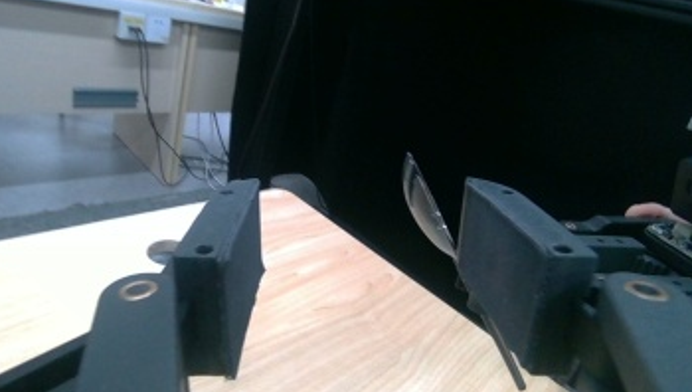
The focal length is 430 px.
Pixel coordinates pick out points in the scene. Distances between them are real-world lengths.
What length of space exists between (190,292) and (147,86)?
1557 millimetres

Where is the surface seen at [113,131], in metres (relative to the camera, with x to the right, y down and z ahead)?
(-1.107, -0.306, 1.961)

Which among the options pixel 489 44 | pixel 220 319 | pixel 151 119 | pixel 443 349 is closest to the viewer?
pixel 220 319

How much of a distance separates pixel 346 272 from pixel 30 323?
0.334 meters

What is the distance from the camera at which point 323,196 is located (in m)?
1.599

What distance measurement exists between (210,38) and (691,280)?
5.170 feet

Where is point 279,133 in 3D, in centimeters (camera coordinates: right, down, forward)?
(-23.3, -21.7, 148.3)

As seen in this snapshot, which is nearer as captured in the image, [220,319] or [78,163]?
[220,319]

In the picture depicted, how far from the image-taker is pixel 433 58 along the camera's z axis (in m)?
1.213

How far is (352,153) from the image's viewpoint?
58.01 inches

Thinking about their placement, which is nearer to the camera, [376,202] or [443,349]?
[443,349]

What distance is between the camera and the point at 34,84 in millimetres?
1196

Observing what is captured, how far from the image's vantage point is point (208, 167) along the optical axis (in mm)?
1862

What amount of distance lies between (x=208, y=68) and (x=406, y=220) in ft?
2.981

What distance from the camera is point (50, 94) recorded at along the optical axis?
1236mm

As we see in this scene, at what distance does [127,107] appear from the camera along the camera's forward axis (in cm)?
141.1

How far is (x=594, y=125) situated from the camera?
986mm

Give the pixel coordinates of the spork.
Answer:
(426, 210)
